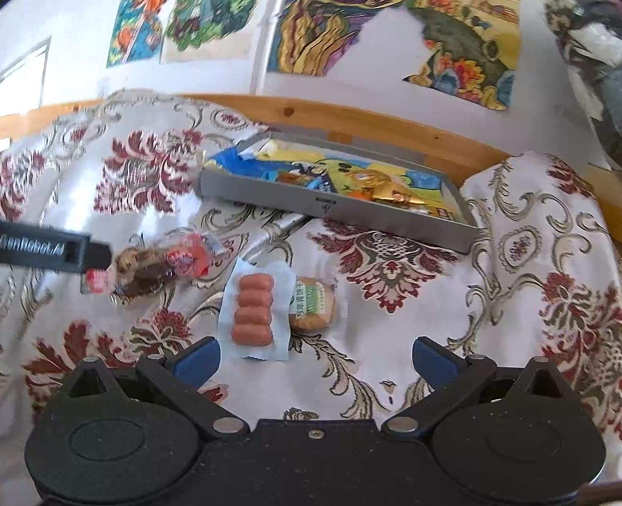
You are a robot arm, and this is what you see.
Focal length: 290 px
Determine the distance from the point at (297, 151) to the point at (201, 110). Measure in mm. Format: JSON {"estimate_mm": 196}
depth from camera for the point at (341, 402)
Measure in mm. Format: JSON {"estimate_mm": 192}
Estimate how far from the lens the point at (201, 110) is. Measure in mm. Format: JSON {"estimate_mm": 443}
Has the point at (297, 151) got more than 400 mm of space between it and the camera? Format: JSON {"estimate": true}
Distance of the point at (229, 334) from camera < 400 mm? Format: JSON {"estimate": true}
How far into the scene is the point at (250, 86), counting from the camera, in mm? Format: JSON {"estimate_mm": 585}
